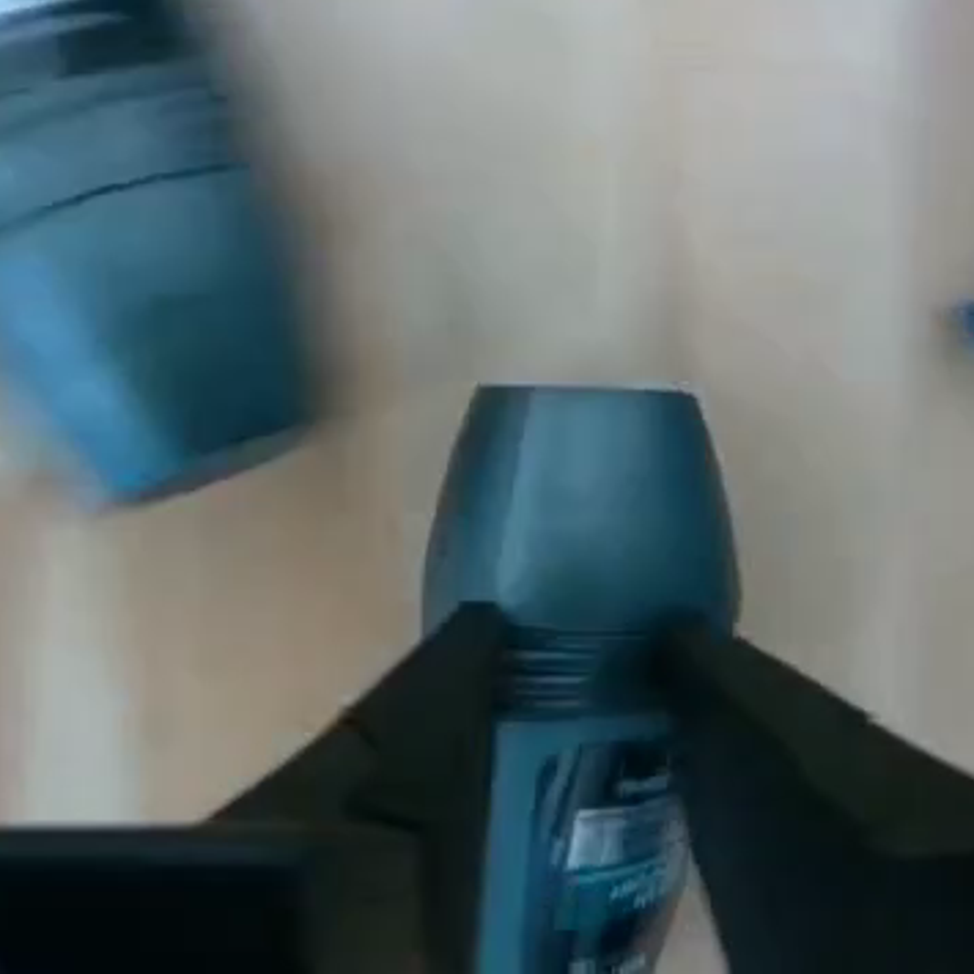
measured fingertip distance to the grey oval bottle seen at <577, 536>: 1.5 cm
